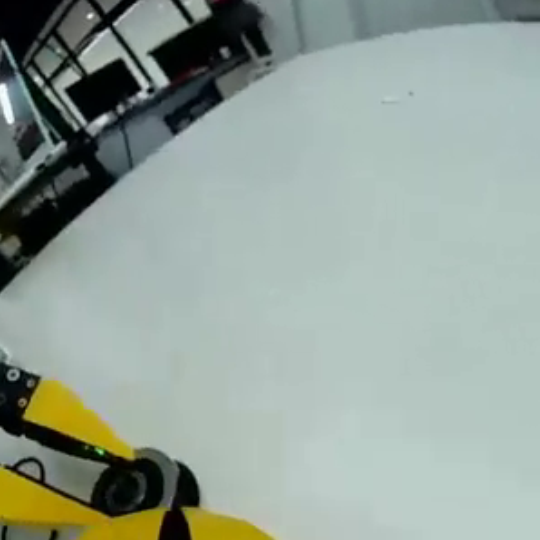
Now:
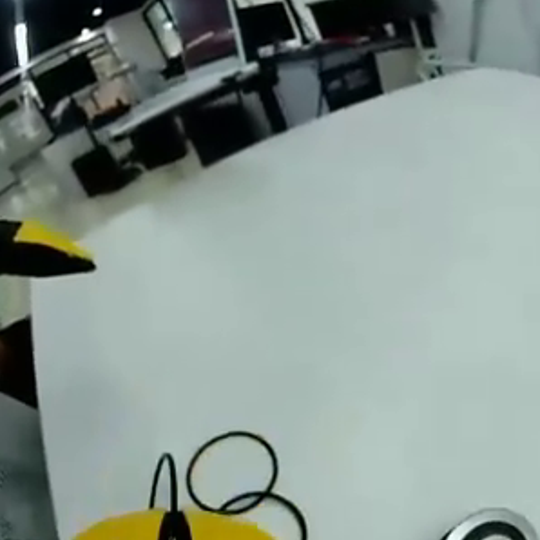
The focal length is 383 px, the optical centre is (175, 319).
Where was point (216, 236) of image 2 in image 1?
[33, 310]
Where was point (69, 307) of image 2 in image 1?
out of view
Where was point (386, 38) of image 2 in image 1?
[223, 61]
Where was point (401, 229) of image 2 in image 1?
[158, 250]
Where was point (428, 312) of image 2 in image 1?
[159, 314]
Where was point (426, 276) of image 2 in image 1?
[166, 283]
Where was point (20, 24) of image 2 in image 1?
out of view
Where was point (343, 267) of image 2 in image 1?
[106, 302]
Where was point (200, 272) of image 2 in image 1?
[18, 345]
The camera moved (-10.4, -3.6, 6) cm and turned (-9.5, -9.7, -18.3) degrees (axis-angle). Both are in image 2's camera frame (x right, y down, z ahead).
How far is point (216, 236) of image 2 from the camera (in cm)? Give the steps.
Match in image 1: (33, 310)
Lens distortion: too large to triangulate
Depth by eye ~ 34.9 cm
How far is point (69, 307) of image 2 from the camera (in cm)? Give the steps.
Match in image 1: out of view, so can't triangulate
Depth by eye ~ 35.6 cm
